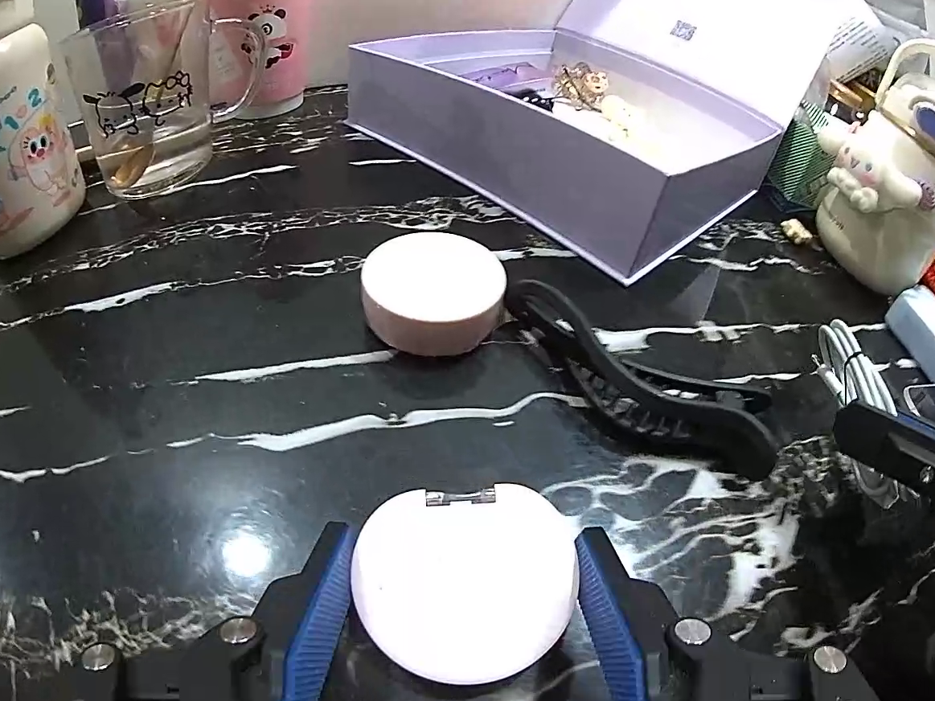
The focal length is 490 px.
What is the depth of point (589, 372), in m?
0.168
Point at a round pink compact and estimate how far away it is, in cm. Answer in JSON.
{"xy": [428, 289], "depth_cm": 16.2}
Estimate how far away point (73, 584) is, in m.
0.108
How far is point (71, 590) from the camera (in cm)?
10.7
